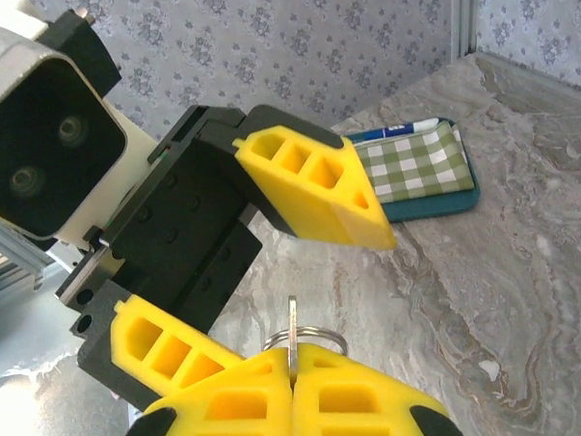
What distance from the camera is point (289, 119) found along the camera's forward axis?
0.462ft

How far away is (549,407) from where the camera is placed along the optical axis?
36.4cm

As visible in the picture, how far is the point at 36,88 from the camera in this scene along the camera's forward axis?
0.092 meters

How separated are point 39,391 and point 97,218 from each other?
0.572 m

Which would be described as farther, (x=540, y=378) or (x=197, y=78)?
(x=197, y=78)

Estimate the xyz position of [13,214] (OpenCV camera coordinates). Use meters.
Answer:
(-0.078, -0.001, 0.104)

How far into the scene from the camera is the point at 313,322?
1.645ft

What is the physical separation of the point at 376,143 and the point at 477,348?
0.391 m

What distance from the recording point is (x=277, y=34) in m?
0.681

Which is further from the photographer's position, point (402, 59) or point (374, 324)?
point (402, 59)

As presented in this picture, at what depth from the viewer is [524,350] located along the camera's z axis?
402 millimetres

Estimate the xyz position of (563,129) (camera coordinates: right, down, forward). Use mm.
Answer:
(426, -138, 587)

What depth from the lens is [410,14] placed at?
0.759 meters

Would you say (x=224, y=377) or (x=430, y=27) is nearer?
(x=224, y=377)

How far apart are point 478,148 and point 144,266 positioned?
608 millimetres

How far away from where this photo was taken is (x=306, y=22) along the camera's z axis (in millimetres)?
689

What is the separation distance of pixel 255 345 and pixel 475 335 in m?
0.272

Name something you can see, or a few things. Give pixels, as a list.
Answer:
- flat silvery key (292,327)
